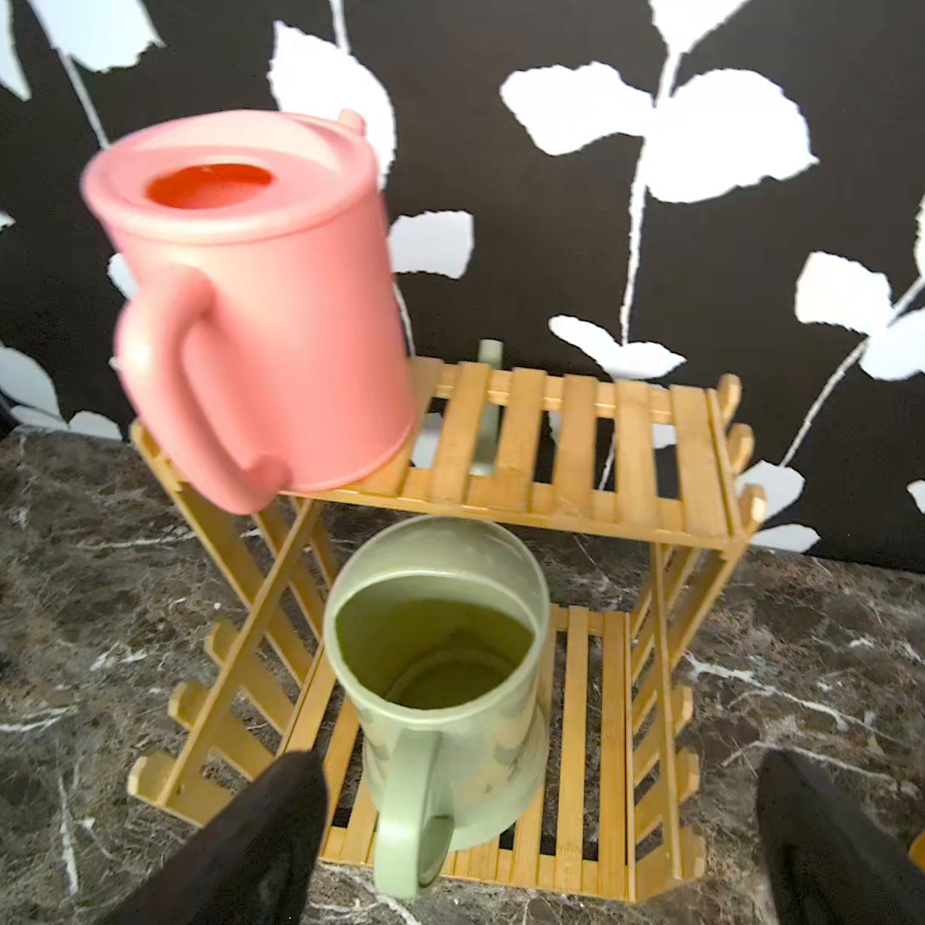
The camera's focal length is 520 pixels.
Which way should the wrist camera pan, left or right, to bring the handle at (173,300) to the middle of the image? left
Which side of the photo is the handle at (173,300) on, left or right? left
